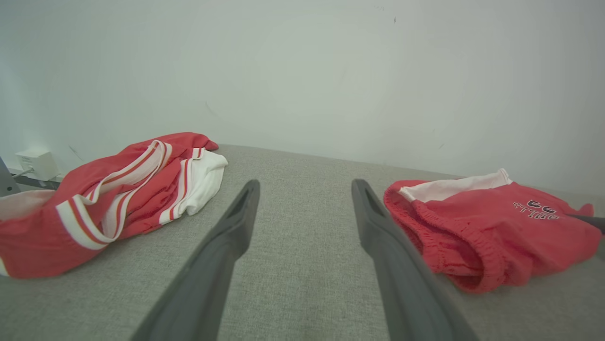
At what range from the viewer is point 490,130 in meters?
0.52

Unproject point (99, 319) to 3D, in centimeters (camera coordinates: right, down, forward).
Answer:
(-15.1, 10.2, 16.0)

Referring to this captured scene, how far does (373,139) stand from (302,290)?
45.1 centimetres

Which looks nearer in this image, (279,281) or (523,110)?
(279,281)

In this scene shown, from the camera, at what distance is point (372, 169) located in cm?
39.1

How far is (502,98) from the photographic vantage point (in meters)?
0.48

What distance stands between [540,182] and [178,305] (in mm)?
816

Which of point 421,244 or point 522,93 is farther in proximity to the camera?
point 522,93

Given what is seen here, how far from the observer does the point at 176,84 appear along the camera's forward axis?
1.791 ft

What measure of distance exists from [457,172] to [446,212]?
0.40m

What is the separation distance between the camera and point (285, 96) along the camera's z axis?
1.747 feet

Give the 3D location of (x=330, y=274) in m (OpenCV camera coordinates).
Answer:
(0.024, 0.083, 0.202)

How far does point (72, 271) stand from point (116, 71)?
1.846 feet

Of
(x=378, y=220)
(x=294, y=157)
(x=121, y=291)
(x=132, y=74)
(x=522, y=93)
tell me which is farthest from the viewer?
(x=132, y=74)

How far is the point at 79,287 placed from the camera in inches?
7.06

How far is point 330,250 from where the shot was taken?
0.22 meters

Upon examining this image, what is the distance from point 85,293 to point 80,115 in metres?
0.69

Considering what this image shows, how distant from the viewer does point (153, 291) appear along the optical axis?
0.18 m

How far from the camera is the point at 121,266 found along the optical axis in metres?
0.20

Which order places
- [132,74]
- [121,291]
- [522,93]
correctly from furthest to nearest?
[132,74]
[522,93]
[121,291]

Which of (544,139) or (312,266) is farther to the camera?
(544,139)

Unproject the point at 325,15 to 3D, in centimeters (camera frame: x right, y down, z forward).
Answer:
(4.4, -33.1, 45.0)
